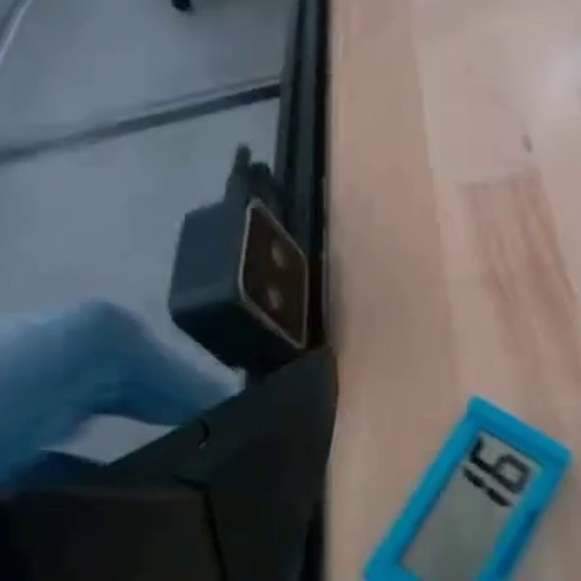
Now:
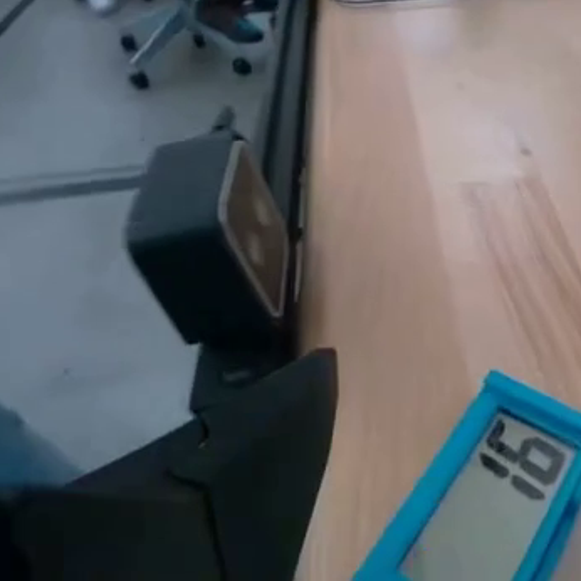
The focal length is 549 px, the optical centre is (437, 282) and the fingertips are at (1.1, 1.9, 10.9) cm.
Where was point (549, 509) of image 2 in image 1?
[513, 518]
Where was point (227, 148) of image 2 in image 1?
[242, 214]
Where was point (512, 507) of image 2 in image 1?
[487, 514]
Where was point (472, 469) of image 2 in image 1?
[457, 480]
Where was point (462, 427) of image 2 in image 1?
[451, 442]
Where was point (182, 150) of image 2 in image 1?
[204, 216]
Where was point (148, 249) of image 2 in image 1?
[183, 313]
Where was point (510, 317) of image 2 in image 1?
[502, 326]
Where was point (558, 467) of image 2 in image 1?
[525, 480]
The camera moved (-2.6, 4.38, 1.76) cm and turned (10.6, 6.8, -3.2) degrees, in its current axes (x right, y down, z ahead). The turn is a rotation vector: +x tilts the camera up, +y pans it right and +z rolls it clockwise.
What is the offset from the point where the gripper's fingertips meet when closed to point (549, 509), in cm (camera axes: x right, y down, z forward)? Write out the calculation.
Match in image 1: (513, 518)
Lens distortion: small
With the camera's turn undone = (513, 518) rotated by (-10.6, -6.8, 3.2) degrees = (434, 650)
Shift in y = 650 - 509 = 141 px
Pixels from centre = 650 - 282 = 368 px
Depth = (focal length * move down - pixels from centre * move ahead) / shift = (549 * 4.38 - 368 * 1.76) / 141 = (2404.62 - 647.68) / 141 = 1756.94 / 141 = 12.5 cm
Right of the camera = (x - centre x) * depth / focal length = (549 - 437) * 12.5 / 549 = 2.6 cm
Down from the camera = (y - centre y) * depth / focal length = (509 - 282) * 12.5 / 549 = 5.2 cm
From the fingertips = (right, down, depth) - fingertips = (2.6, 5.2, 12.5) - (1.1, 1.9, 10.9) = (1.5, 3.3, 1.6) cm
Is that point where the fingertips would close? no
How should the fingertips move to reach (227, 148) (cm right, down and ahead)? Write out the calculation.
Match in image 1: (242, 214)
Lens distortion: small
With the camera's turn undone = (242, 214) rotated by (-10.6, -6.8, 3.2) degrees = (168, 302)
Shift in y = 302 - 148 = 154 px
Pixels from centre = 302 - 282 = 20 px
Depth = (focal length * move down - pixels from centre * move ahead) / shift = (549 * 4.38 - 20 * 1.76) / 154 = (2404.62 - 35.2) / 154 = 2369.42 / 154 = 15.4 cm
Right of the camera = (x - centre x) * depth / focal length = (227 - 437) * 15.4 / 549 = -5.9 cm
Down from the camera = (y - centre y) * depth / focal length = (148 - 282) * 15.4 / 549 = -3.8 cm
From the fingertips = (right, down, depth) - fingertips = (-5.9, -3.8, 15.4) - (1.1, 1.9, 10.9) = (-7.0, -5.7, 4.5) cm
Is that point where the fingertips would close? no
